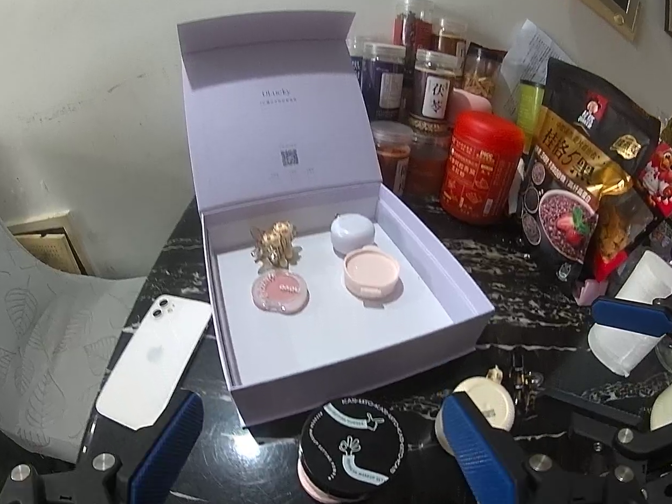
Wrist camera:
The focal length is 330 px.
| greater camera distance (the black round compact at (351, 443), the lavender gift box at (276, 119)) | The lavender gift box. |
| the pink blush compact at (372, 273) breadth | 55mm. |
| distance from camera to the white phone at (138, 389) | 248mm. |
